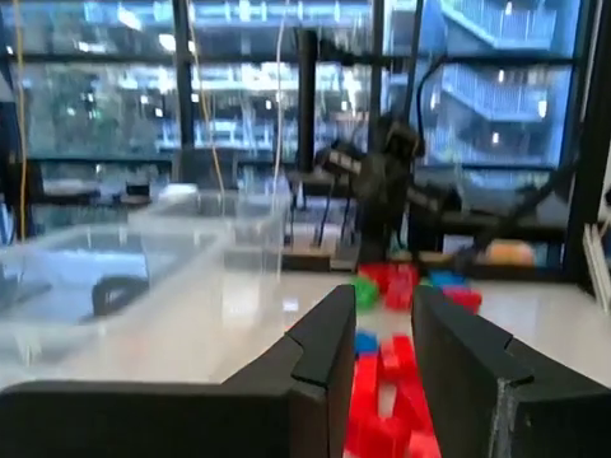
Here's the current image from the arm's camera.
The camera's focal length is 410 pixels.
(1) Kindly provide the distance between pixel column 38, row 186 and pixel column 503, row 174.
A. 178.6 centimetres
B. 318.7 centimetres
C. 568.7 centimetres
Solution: B
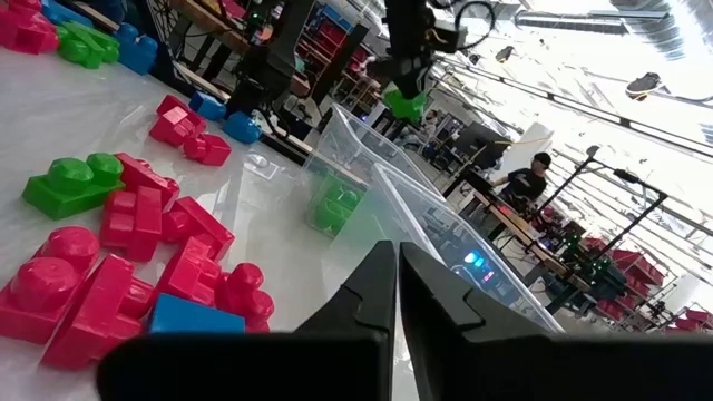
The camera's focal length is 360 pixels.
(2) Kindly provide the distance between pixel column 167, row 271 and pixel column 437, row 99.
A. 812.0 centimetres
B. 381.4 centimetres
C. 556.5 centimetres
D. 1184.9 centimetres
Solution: C
